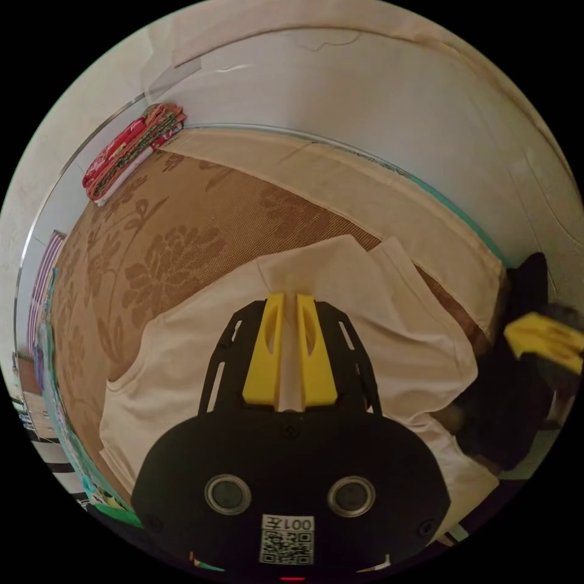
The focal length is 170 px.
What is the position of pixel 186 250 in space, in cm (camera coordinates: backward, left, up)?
(-25.2, 17.7, 7.0)

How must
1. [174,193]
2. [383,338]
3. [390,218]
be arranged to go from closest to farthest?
[383,338] < [390,218] < [174,193]

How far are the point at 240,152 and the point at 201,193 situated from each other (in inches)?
5.94

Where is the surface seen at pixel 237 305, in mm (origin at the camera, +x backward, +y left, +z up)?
(-208, 68, -17)

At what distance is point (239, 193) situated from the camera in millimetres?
276

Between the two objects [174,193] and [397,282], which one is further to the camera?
[174,193]

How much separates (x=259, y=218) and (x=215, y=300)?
0.140 meters

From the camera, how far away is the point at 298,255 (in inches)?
8.74

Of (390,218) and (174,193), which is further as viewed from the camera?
(174,193)

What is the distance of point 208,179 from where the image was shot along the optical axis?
0.306 metres

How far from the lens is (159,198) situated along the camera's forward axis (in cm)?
32.2

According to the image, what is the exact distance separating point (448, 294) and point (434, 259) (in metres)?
0.057

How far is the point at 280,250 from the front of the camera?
0.230m

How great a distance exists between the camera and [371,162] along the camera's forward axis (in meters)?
0.276

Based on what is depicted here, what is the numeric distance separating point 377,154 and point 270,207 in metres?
0.269

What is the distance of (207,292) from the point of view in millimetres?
220

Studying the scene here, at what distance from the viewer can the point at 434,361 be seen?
15.8 cm

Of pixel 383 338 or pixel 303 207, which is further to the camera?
pixel 303 207

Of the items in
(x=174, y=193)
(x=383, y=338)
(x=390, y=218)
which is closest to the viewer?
(x=383, y=338)

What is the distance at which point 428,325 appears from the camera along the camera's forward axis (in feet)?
0.561

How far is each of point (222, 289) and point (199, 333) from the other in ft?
0.216

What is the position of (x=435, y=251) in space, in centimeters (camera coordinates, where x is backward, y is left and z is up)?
(-20.8, -22.4, 6.5)

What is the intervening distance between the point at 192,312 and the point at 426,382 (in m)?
0.316
